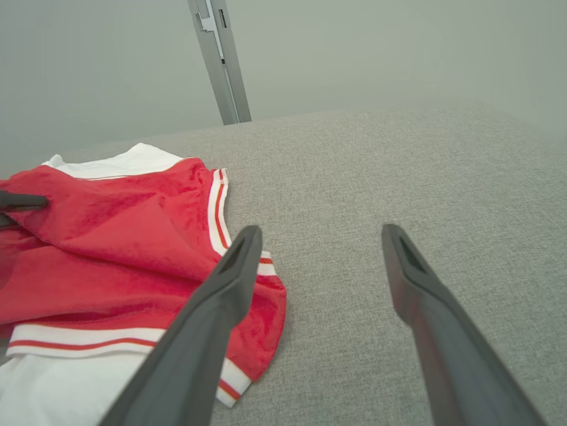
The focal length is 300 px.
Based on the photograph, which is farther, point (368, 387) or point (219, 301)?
point (368, 387)

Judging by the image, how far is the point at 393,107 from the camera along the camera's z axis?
0.425m

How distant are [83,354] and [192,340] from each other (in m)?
0.157

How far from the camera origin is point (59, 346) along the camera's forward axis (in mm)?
187

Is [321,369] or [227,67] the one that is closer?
[321,369]

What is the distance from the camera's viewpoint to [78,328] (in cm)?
19.6

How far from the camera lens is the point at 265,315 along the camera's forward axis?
7.31 inches

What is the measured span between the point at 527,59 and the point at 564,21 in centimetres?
10.1

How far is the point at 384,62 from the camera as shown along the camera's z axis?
613 mm

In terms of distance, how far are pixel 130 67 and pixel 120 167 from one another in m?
0.351

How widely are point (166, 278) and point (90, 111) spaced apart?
0.589m

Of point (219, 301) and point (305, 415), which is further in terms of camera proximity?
point (305, 415)

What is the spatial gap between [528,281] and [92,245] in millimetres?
306

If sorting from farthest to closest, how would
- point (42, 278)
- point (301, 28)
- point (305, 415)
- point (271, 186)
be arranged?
point (301, 28) → point (271, 186) → point (42, 278) → point (305, 415)

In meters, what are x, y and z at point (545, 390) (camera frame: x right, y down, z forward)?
(0.137, 0.093, 0.143)

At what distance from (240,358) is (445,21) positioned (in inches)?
27.95

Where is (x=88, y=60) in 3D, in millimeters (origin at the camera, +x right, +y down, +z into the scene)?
(-368, -288, 584)

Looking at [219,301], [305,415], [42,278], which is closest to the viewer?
[219,301]

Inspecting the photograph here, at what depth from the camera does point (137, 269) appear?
0.738ft

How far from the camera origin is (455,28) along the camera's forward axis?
1.906 ft

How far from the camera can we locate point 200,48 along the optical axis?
58.0 centimetres

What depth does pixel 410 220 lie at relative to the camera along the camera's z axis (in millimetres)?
242

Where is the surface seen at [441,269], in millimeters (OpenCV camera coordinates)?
(110, 40, 204)
